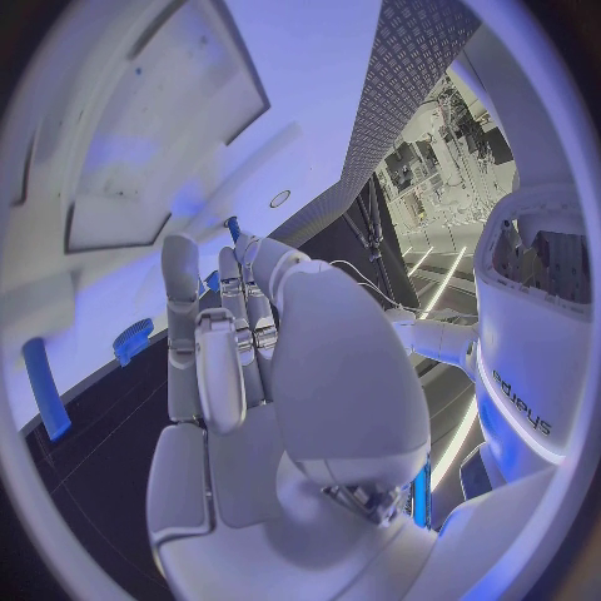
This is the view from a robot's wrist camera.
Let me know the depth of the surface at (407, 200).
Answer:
The depth is 261.3 cm.
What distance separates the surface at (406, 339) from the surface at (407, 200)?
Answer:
~329.8 cm
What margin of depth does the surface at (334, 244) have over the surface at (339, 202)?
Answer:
Estimated 31.1 cm.
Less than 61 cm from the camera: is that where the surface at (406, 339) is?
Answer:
yes
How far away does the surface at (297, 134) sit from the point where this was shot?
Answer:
8.7 cm from the camera.
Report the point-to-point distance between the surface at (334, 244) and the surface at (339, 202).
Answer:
Roughly 31.7 cm in a straight line.
